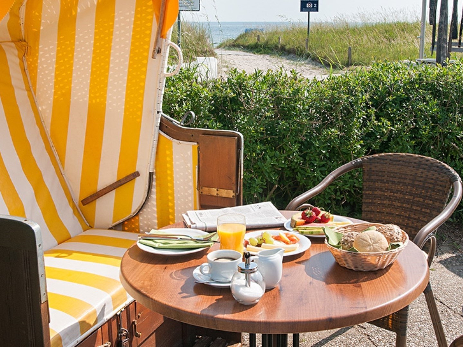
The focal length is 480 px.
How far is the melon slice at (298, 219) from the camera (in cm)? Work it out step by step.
Edges: (290, 224), (305, 220)
Physical size ≈ 6.0 cm
Apparent size = sqrt((305 - 290)^2 + (224 - 220)^2) = 16 px
Distance = focal length * physical size / apparent size = 480 * 6.0 / 16 = 180.0 cm
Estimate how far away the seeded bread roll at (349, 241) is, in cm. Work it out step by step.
Edges: (353, 231), (343, 249)
Physical size ≈ 6.6 cm
Apparent size = sqrt((353 - 343)^2 + (249 - 231)^2) = 21 px
Distance = focal length * physical size / apparent size = 480 * 6.6 / 21 = 150.9 cm
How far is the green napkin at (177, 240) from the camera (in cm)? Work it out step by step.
Edges: (138, 238), (217, 241)
Physical size ≈ 27.4 cm
Apparent size = sqrt((217 - 138)^2 + (241 - 238)^2) = 79 px
Distance = focal length * physical size / apparent size = 480 * 27.4 / 79 = 166.5 cm
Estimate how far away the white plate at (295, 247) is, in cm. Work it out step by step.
Edges: (244, 240), (311, 245)
Physical size ≈ 23.8 cm
Apparent size = sqrt((311 - 244)^2 + (245 - 240)^2) = 67 px
Distance = focal length * physical size / apparent size = 480 * 23.8 / 67 = 170.5 cm
